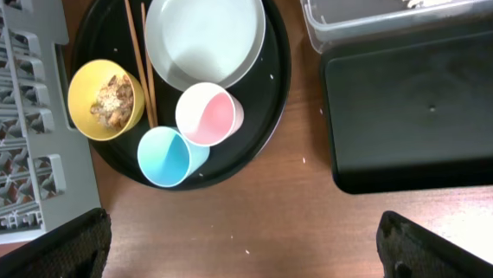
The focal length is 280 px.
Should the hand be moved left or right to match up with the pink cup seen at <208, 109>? left
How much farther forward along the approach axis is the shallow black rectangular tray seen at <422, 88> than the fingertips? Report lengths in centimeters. 27.1cm
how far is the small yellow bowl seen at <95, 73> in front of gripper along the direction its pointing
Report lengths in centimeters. 36.0cm
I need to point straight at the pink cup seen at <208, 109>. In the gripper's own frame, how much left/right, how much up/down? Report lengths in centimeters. left by 4.6cm, down by 6.9cm
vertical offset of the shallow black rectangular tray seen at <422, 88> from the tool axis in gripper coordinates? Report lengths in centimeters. down by 3.8cm
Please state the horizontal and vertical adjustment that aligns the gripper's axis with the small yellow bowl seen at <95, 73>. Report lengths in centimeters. left by 23.4cm, down by 4.3cm
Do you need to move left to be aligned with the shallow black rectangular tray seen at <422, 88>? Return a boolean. false
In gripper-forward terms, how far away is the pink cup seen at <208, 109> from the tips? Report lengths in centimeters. 27.3cm
